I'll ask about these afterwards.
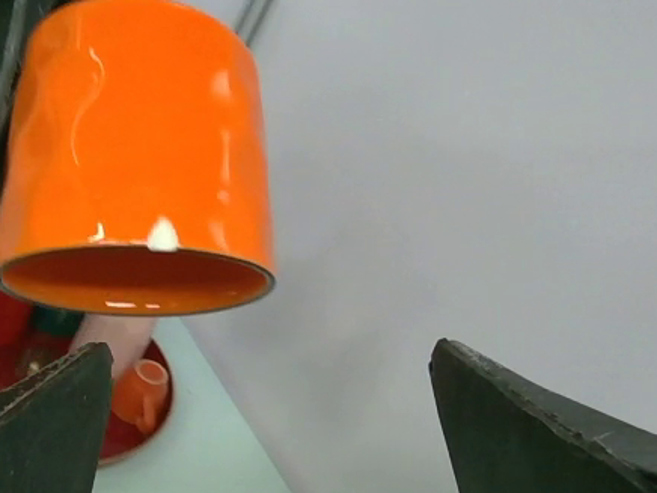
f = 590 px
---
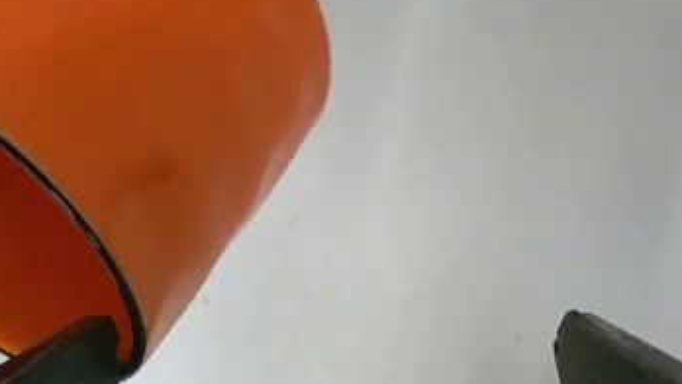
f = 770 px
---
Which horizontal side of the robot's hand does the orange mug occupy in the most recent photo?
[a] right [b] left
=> [b]
